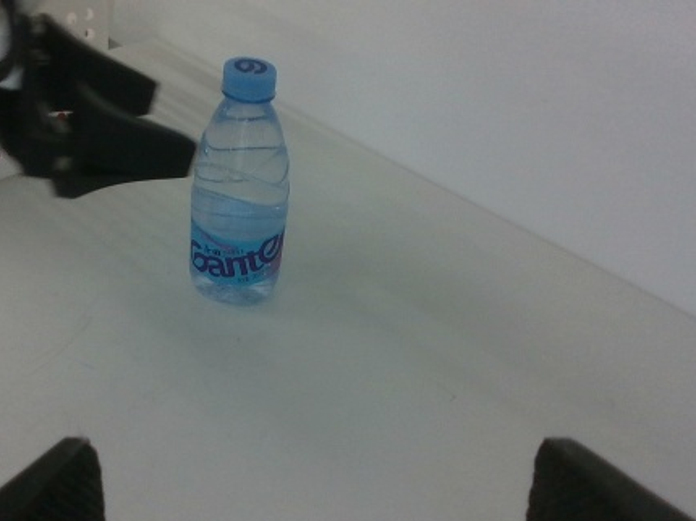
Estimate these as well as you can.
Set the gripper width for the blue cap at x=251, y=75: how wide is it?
Maybe 1.2 in.
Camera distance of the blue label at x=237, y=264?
Roughly 19.4 in from the viewpoint.
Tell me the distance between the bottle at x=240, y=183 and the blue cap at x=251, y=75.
Estimated: 2.7 in.
